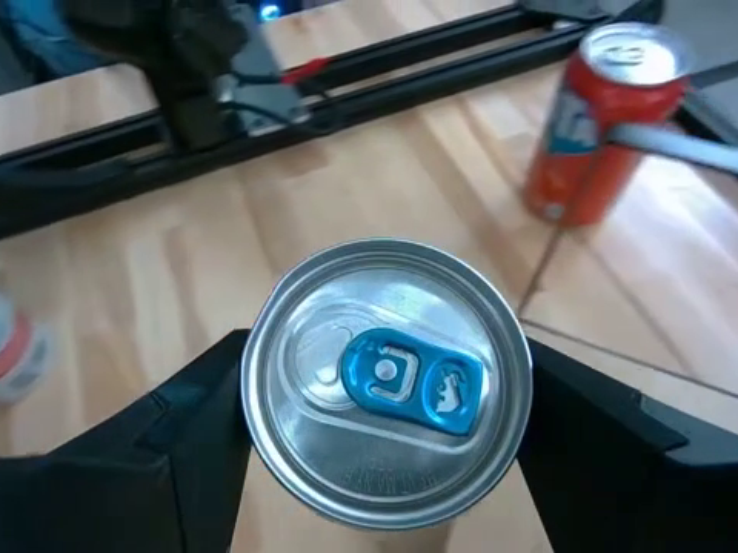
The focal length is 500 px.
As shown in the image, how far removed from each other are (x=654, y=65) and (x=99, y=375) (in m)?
0.380

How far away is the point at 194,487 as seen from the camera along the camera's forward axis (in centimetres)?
6.4

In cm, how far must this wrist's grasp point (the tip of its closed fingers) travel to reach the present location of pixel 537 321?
23.5

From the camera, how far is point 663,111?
0.935 ft

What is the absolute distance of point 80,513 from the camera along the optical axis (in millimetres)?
40

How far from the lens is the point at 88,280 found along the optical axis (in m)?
0.356

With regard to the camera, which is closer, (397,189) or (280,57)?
(397,189)

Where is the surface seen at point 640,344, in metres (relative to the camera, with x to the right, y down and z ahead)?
(0.170, 0.043, 0.322)

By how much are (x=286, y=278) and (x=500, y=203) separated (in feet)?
1.045

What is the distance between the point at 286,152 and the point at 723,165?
12.69 inches

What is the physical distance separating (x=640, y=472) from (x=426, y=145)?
0.383 m

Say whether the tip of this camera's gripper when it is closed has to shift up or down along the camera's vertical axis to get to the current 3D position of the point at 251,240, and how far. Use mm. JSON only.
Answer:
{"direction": "up", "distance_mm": 45}

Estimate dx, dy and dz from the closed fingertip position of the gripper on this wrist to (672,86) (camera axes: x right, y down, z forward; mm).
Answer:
(160, -121, 169)

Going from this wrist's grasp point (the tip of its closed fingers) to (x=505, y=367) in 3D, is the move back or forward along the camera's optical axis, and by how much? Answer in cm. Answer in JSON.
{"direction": "back", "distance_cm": 1.9}

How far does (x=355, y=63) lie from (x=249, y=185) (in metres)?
0.156

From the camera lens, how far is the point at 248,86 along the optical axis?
40.7 cm

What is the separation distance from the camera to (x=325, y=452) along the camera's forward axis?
0.276 feet

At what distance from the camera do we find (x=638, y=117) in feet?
0.931

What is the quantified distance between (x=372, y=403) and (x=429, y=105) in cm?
40.4

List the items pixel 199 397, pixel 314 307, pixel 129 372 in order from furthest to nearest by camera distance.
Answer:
pixel 129 372, pixel 314 307, pixel 199 397

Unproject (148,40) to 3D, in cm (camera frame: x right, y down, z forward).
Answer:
(-13.7, -14.6, 30.1)

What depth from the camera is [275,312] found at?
0.301 ft

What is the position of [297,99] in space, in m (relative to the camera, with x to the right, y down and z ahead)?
(-0.061, -0.150, 0.419)

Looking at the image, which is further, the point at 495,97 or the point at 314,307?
the point at 495,97

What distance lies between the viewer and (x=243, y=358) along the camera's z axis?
8.7 cm

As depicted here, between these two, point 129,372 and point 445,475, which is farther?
point 129,372

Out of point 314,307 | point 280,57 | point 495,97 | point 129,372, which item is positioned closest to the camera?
point 314,307
